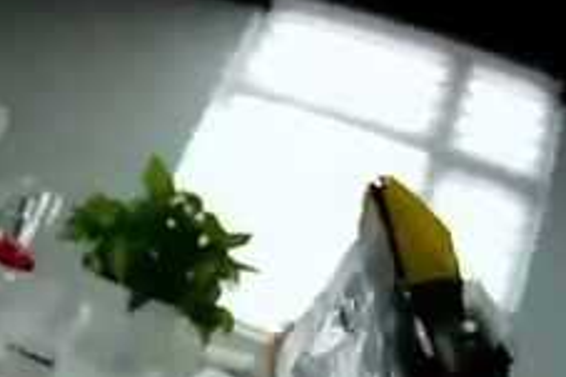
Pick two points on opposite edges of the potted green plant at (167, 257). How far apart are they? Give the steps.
Real span ≈ 29.6 cm
Opposite edges: (134, 197), (211, 337)
Span in pixels = sqrt((211 - 134)^2 + (337 - 197)^2) = 160 px
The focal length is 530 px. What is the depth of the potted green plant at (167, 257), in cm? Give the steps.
Distance from the camera = focal length * real span / span in pixels = 530 * 29.6 / 160 = 98.0 cm
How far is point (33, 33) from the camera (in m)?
2.821
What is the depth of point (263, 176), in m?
2.503
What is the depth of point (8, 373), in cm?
25.3
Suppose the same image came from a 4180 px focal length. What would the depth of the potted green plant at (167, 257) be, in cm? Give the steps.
Distance from the camera = focal length * real span / span in pixels = 4180 * 29.6 / 160 = 773.3 cm
